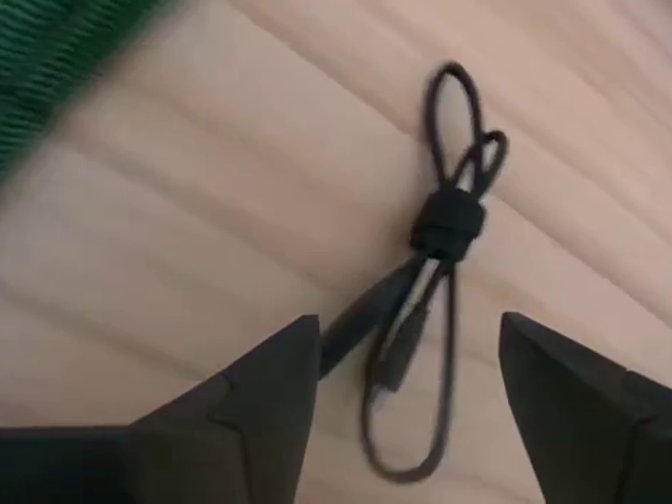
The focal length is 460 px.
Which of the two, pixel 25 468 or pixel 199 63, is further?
pixel 199 63

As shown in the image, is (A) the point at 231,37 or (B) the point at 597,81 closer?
(A) the point at 231,37

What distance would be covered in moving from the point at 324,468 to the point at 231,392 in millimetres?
88

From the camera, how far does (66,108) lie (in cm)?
11.7

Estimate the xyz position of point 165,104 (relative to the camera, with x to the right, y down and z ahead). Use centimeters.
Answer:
(-4.7, -4.1, 13.0)

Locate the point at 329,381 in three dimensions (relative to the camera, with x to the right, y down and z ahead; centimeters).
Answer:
(-0.2, 4.1, 14.2)

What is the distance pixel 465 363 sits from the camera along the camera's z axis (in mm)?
156

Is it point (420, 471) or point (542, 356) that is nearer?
point (542, 356)

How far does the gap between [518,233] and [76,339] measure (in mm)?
144

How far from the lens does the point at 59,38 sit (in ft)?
0.362

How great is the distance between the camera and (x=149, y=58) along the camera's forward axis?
5.06 inches

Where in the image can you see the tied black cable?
(433, 303)

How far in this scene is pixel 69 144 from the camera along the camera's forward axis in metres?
0.123

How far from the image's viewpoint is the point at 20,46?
4.22 inches

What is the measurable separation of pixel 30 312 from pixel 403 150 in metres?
0.115

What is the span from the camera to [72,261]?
0.403ft

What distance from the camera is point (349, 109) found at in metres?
0.145

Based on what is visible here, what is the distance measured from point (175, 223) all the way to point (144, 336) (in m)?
0.032
